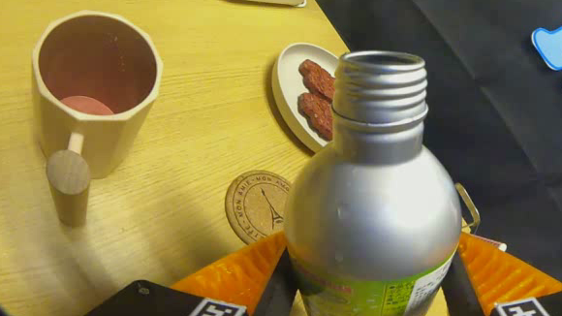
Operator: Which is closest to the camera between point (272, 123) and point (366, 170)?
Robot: Point (366, 170).
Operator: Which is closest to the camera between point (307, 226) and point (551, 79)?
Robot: Point (307, 226).
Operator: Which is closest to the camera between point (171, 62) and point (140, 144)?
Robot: Point (140, 144).
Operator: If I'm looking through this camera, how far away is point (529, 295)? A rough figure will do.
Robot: 7 centimeters.
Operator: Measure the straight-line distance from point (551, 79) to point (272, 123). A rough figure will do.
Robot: 54 centimeters.
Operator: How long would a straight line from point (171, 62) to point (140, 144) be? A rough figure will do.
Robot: 12 centimeters.
